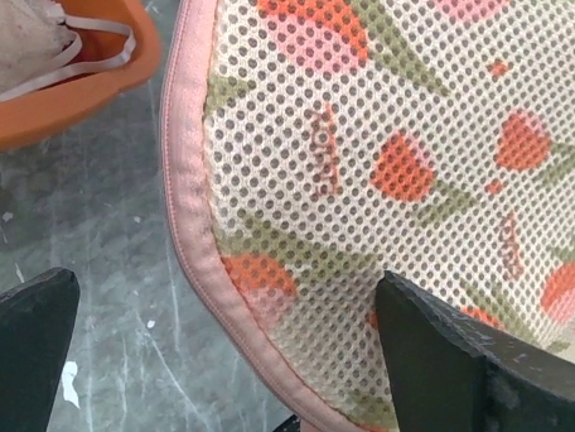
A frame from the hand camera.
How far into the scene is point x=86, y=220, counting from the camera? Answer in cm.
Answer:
44.4 centimeters
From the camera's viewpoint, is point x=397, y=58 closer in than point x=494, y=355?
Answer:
no
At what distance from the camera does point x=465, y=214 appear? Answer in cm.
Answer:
16.2 centimeters
